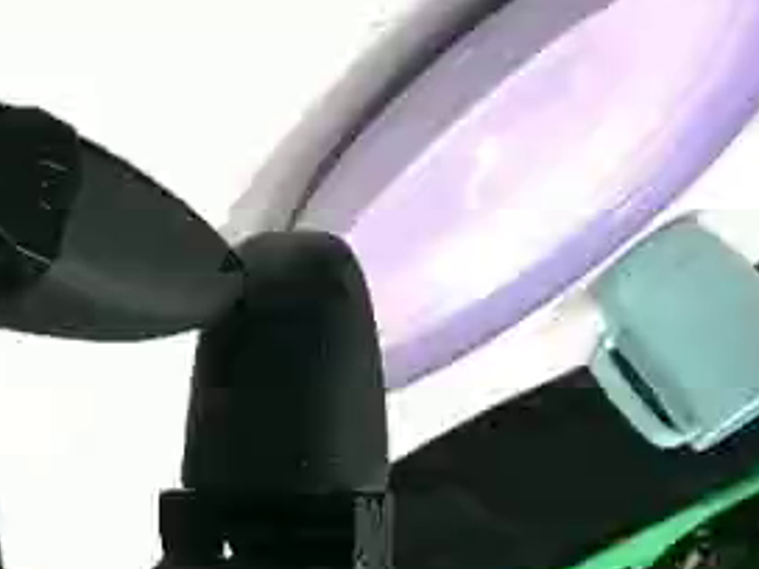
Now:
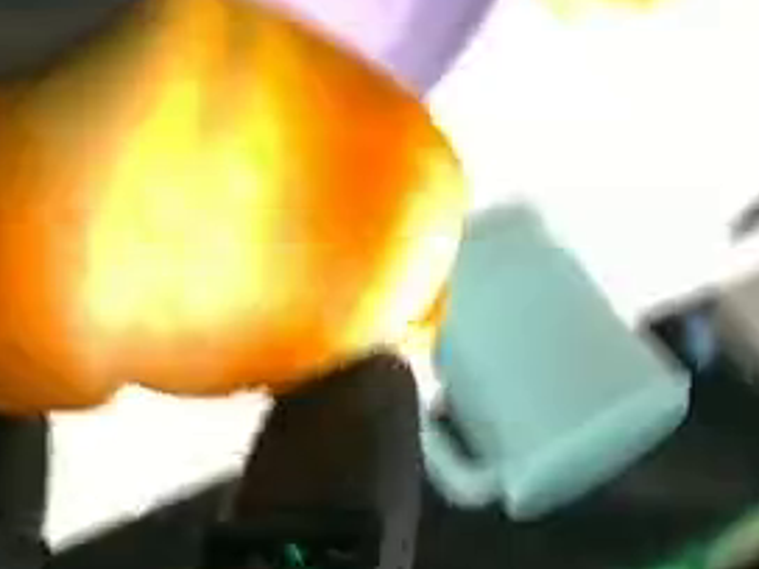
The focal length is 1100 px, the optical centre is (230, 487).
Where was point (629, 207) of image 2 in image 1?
out of view
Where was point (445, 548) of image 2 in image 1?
[563, 468]
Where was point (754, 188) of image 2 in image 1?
out of view
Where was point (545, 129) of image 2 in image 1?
[718, 164]
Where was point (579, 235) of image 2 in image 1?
[721, 223]
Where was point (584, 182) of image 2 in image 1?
[734, 189]
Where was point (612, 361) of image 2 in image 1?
out of view
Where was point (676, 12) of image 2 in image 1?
out of view
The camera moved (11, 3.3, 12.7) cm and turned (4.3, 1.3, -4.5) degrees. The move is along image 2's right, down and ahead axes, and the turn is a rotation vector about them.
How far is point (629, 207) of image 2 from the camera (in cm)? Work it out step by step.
In image 1: out of view, so can't triangulate
Estimated depth ≈ 48.2 cm
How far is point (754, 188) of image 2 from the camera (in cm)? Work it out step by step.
In image 1: out of view, so can't triangulate
Estimated depth ≈ 54.0 cm
